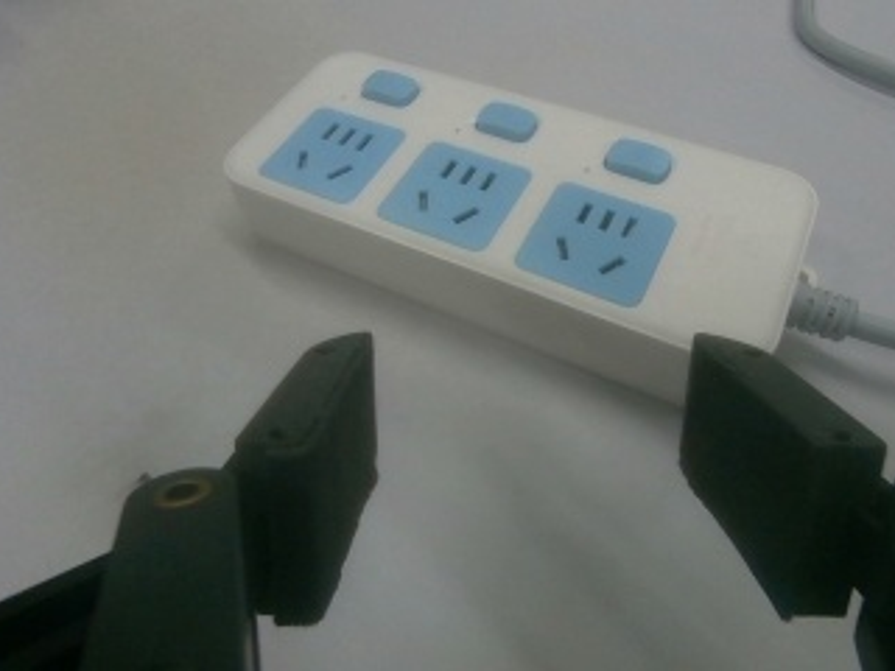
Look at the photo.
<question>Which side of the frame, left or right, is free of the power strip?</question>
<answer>left</answer>
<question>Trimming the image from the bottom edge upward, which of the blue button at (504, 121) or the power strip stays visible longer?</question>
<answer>the blue button</answer>
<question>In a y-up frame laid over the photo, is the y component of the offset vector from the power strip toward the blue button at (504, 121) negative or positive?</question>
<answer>positive</answer>
